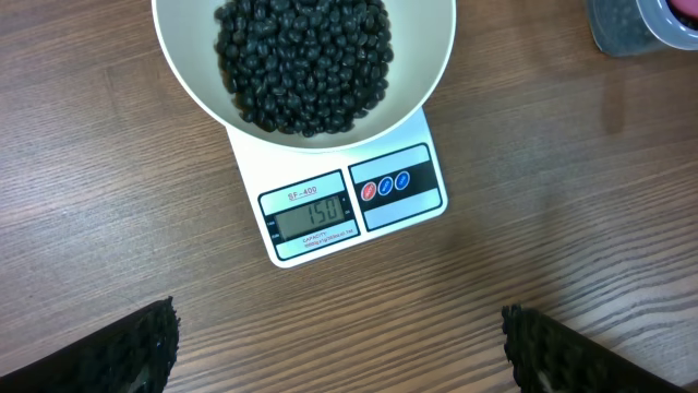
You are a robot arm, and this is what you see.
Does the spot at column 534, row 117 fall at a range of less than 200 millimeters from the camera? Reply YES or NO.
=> NO
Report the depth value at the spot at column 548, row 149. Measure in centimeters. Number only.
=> 32.6
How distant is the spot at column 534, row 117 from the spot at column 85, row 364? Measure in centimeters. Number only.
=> 35.5
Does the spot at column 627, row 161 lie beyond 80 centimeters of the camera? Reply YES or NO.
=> NO
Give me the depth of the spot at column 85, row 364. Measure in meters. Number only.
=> 0.064
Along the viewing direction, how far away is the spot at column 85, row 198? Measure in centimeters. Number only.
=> 27.4
